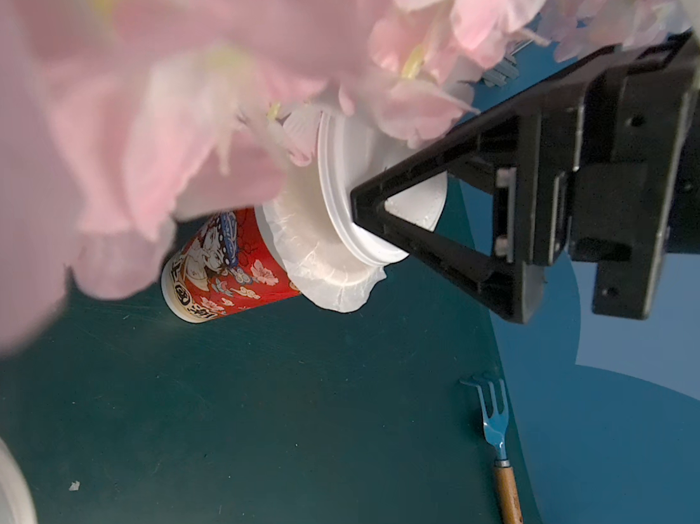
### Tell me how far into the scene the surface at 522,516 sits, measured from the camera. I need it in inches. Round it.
25in

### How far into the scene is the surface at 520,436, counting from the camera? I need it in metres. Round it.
0.71m

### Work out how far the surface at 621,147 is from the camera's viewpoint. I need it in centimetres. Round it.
14cm

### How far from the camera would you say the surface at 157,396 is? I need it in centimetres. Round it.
30cm

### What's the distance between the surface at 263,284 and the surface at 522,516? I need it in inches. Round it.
23in

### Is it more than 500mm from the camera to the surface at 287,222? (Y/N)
N

